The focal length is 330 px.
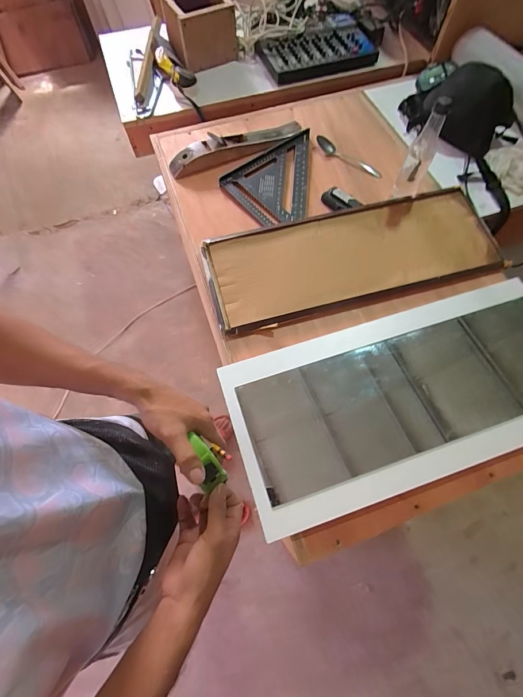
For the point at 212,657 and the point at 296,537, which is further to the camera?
the point at 212,657

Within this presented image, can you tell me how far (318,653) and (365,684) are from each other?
0.152 metres

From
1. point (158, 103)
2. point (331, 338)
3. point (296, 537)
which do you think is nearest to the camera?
point (296, 537)

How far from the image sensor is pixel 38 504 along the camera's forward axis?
9.54 inches

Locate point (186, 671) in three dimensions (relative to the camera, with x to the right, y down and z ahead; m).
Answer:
(-0.241, 1.038, 1.045)

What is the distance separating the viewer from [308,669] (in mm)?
1043

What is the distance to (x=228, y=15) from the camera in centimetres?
93.7

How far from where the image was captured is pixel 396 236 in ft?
2.392

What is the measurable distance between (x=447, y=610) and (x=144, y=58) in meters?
2.050

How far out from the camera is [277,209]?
0.775 meters

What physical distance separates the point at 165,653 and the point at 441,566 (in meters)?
1.175

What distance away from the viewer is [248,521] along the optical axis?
1218 mm

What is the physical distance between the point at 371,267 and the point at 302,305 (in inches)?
6.81

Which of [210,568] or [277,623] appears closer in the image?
[210,568]

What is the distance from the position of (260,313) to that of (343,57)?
906 mm

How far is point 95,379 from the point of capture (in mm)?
389

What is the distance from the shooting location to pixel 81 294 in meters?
1.641

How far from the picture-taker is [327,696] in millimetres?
1006

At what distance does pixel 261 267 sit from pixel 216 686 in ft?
4.274

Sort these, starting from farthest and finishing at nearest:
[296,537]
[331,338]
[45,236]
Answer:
1. [45,236]
2. [331,338]
3. [296,537]

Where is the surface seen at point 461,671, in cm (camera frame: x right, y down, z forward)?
(63.5, 102.9, 103.5)

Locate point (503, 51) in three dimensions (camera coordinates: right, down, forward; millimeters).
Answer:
(808, -990, 1085)

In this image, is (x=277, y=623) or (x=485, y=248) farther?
(x=277, y=623)
